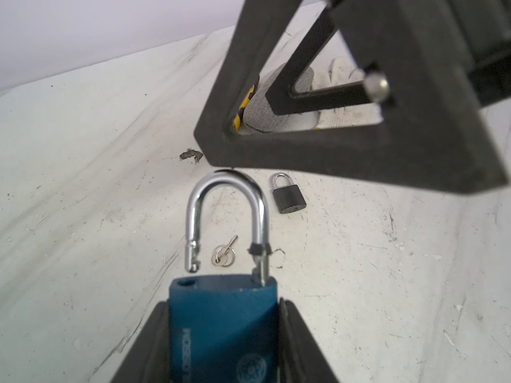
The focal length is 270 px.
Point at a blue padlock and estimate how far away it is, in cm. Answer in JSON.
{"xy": [223, 309], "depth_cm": 8.7}
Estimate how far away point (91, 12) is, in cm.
46.7
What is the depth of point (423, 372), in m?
0.23
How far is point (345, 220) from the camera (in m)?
0.32
